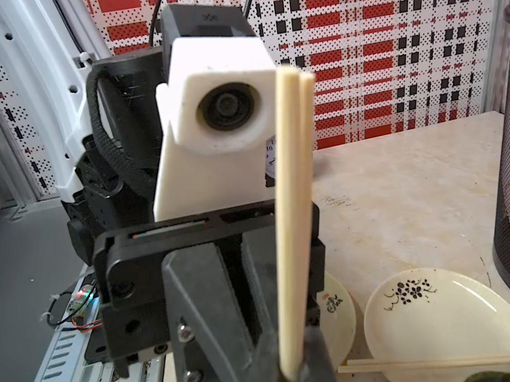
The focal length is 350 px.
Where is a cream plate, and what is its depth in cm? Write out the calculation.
Position in the image: (337, 320)
Edge pixels: (332, 276), (342, 361)
Size in the image = √((342 − 332)² + (361 − 276)²) = 86 px
Physical size ≈ 9.4 cm
Depth = focal length × physical size ÷ size in the image = 350 × 9.4 ÷ 86 = 38.3 cm
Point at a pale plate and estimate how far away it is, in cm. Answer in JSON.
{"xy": [433, 314], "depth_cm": 37.1}
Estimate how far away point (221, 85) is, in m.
0.110
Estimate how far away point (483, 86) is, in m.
0.825
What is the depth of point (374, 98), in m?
0.777
